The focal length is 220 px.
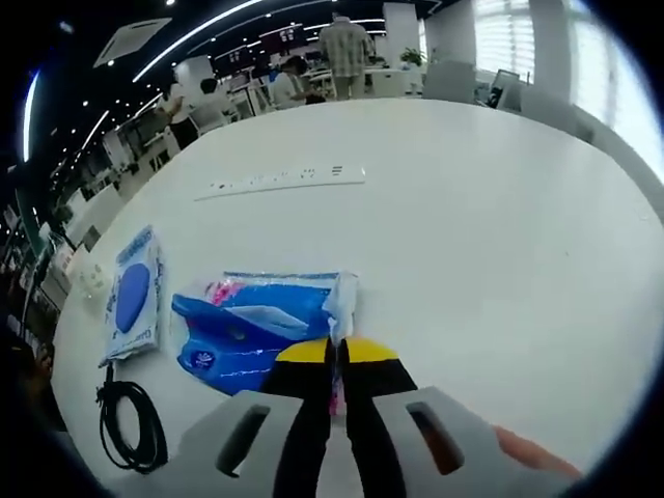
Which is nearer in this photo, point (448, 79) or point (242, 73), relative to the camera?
point (448, 79)

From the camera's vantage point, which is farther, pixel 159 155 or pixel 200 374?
pixel 159 155

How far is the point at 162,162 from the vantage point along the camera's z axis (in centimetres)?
345.0

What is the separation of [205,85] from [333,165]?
2.92m

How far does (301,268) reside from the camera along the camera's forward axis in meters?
0.19

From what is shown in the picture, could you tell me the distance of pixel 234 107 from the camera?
2366 millimetres

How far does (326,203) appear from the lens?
0.815 ft

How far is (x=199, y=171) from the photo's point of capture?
1.392 feet

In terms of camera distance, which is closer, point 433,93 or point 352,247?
point 352,247

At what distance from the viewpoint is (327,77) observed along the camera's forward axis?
7.510ft

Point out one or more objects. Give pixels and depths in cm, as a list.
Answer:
- white power strip (282,182): 30.0 cm
- white table (499,239): 17.5 cm

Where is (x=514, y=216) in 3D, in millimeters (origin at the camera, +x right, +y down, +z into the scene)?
(207, -34, 191)

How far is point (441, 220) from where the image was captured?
0.20 metres

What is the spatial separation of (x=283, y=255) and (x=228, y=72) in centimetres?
364.1

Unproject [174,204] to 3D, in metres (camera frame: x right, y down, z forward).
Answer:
(-0.309, -0.078, 0.334)

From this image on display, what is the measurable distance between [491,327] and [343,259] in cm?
13.5

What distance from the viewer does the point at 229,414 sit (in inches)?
1.84

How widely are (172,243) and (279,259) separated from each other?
18.8 cm
